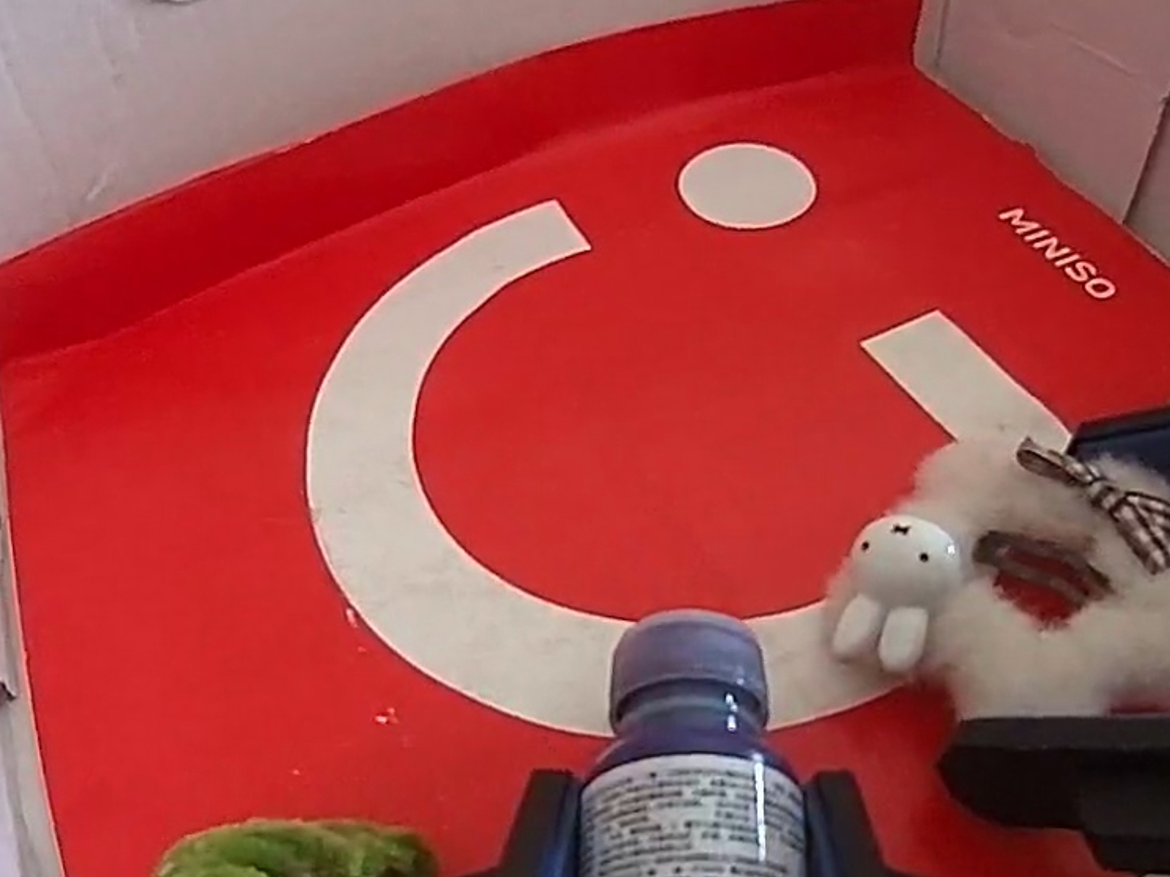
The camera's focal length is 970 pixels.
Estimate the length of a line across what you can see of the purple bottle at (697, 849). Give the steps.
Real size ≈ 2.6 cm
Edge pixels: (577, 861), (807, 840)
Size in pixels = √((807 − 577)² + (861 − 840)²) = 231 px
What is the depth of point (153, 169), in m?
0.16
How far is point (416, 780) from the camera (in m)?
0.13
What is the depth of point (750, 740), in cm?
11.0
